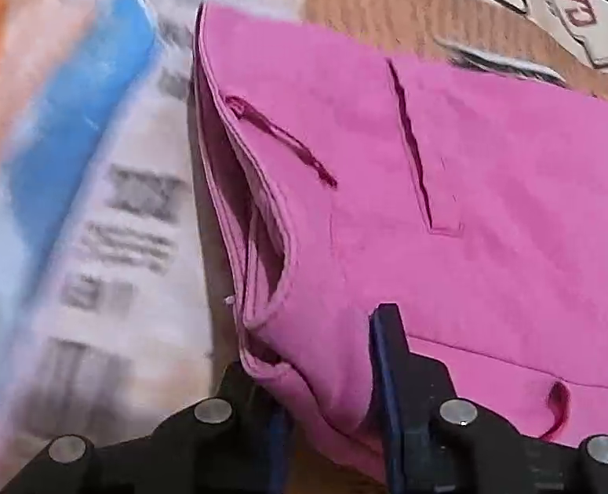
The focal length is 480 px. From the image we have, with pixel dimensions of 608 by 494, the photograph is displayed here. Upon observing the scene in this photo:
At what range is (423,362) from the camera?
0.095 metres

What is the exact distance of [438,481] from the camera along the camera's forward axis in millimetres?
68

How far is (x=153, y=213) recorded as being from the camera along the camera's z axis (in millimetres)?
160

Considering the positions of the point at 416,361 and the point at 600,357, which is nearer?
the point at 416,361

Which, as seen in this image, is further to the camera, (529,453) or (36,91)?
(36,91)

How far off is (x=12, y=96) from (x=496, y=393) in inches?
9.73

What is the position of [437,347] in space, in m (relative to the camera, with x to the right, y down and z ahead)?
(0.044, 0.034, 0.154)

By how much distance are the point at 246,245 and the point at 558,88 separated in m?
0.269

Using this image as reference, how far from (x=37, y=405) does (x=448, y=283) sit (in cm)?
14.2

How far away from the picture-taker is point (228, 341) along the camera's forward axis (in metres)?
0.146

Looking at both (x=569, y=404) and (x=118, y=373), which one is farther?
(x=569, y=404)

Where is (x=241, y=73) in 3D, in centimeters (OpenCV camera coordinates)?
(-2.3, -6.1, 16.3)

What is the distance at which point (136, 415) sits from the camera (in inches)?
4.95

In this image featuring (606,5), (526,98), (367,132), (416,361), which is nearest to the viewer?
(416,361)

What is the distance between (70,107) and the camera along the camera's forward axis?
18.2cm

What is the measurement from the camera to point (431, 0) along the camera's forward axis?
0.322 meters

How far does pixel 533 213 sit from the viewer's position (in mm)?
216

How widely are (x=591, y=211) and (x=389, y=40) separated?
16.4 centimetres

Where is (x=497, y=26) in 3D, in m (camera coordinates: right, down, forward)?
(0.151, -0.171, 0.328)

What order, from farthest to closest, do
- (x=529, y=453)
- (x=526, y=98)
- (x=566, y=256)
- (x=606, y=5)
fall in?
1. (x=606, y=5)
2. (x=526, y=98)
3. (x=566, y=256)
4. (x=529, y=453)

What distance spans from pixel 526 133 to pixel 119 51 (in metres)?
0.221

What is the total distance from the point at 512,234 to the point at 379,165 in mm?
73

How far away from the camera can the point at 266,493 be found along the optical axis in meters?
0.070
